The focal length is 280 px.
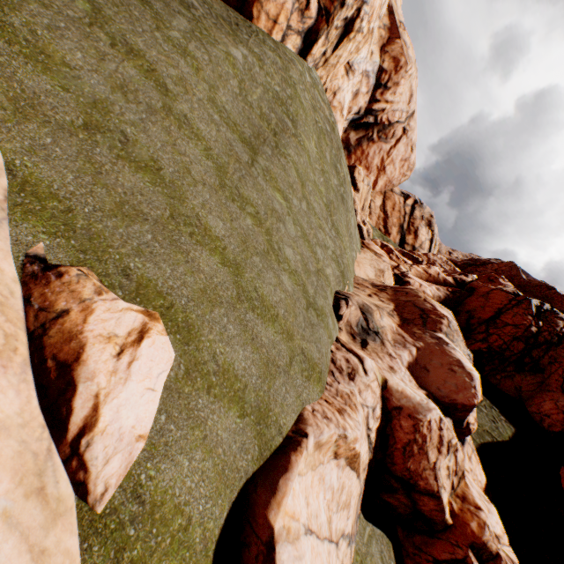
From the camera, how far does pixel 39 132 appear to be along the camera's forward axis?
255 inches

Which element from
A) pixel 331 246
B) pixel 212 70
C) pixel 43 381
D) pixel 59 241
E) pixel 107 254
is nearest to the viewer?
pixel 43 381

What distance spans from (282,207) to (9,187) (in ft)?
32.4

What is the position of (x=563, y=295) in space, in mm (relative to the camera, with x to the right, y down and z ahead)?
(62496, 3032, 62594)

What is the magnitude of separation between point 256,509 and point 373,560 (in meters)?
9.10

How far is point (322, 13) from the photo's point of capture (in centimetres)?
2086

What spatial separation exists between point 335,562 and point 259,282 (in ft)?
28.7

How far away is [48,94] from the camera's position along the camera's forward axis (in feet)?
22.8

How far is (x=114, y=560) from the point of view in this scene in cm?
433

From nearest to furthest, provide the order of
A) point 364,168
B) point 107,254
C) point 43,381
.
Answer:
point 43,381
point 107,254
point 364,168

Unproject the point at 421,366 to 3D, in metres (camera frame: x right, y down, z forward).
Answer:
(8.17, 4.92, 16.50)

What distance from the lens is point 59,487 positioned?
425cm

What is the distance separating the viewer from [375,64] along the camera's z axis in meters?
38.3

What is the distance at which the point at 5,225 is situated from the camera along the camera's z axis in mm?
5262

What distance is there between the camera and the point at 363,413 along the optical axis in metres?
11.6

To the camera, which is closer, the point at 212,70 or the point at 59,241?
the point at 59,241

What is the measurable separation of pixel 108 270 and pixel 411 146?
200 ft

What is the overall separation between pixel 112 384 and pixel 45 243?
3161 mm

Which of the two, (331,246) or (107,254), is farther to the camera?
(331,246)

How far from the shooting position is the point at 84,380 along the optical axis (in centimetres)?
479

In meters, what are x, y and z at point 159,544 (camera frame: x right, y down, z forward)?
(-2.08, 4.47, 4.81)

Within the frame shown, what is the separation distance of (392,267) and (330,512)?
33.4 m

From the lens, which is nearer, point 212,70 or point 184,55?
point 184,55
